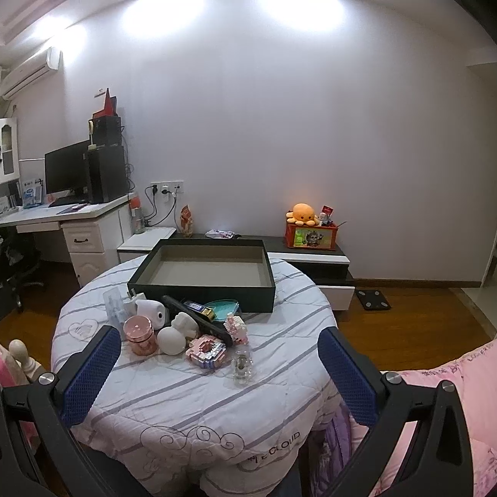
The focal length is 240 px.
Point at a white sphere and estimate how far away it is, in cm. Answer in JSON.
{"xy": [172, 342], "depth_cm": 33.7}
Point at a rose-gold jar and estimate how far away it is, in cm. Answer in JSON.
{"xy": [138, 328], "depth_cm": 33.1}
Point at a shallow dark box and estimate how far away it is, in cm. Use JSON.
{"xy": [202, 271], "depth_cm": 58.0}
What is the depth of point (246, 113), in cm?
133.0
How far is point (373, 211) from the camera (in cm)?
147.8
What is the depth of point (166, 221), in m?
1.729
